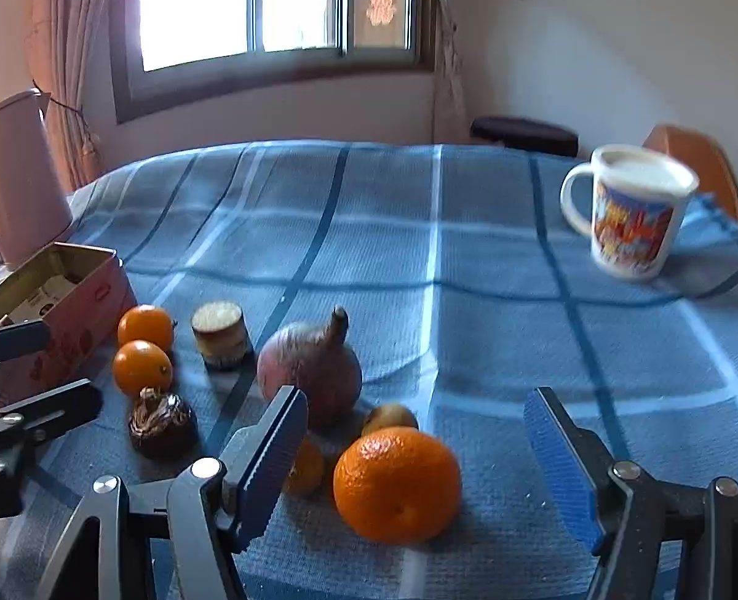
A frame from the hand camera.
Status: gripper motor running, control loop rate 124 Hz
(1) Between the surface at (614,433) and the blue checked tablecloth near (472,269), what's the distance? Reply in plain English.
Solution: Close to 0.17 m.
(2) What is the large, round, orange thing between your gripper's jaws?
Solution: A mandarin orange
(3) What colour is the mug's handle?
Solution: White
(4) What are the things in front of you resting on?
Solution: They are resting on a blue checked cloth.
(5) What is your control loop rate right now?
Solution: 124 Hz
